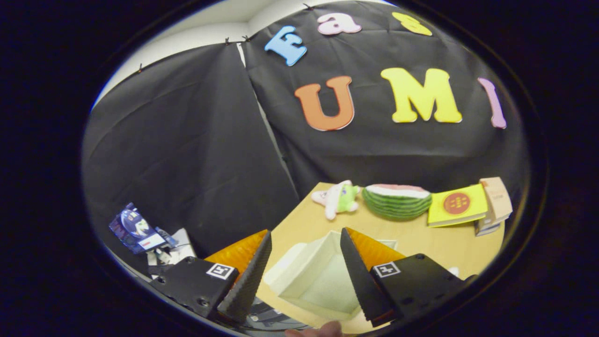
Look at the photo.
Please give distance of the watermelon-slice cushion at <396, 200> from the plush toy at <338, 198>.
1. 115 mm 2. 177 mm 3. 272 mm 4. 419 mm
3. 272 mm
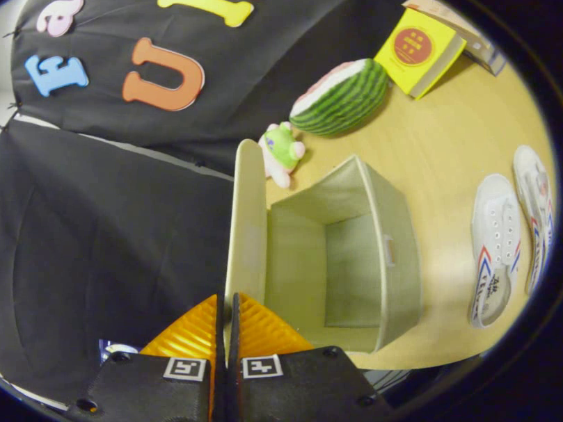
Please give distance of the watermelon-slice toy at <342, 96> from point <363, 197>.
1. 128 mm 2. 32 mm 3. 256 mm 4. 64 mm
3. 256 mm
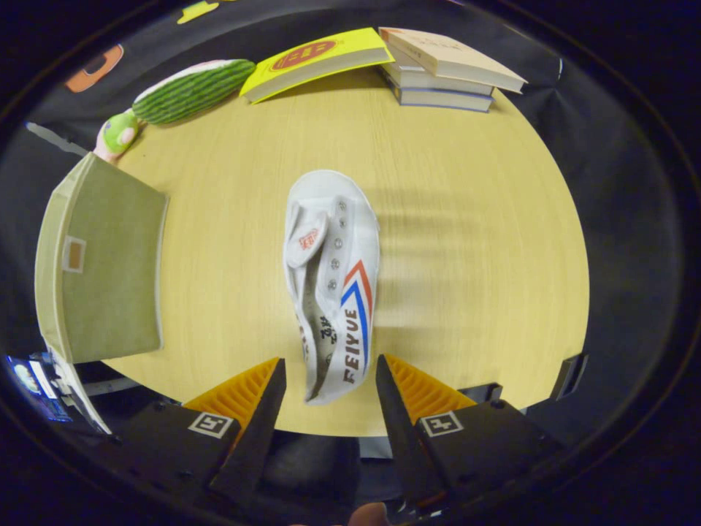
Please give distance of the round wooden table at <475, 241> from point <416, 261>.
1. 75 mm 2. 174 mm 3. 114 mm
1. 75 mm
